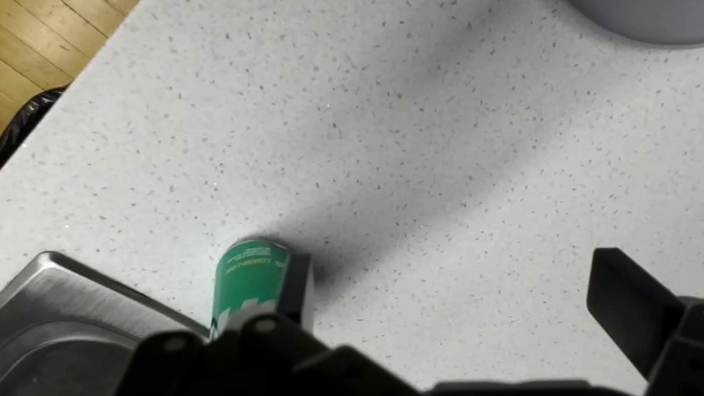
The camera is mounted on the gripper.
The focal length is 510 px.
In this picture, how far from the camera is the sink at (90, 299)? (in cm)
Roughly 32.8 centimeters.

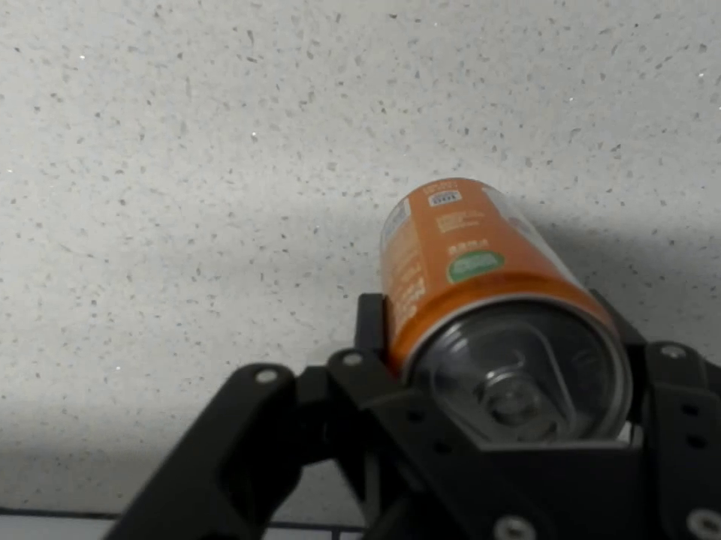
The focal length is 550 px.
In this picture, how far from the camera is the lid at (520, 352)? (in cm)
Roughly 12.8 centimeters.

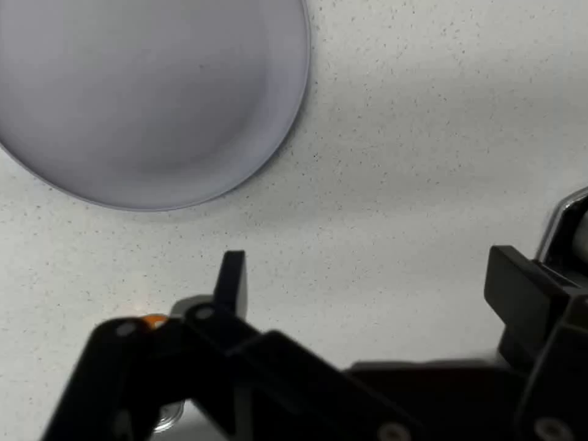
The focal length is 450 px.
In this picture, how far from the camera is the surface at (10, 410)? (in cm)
Roughly 47.7 centimeters.

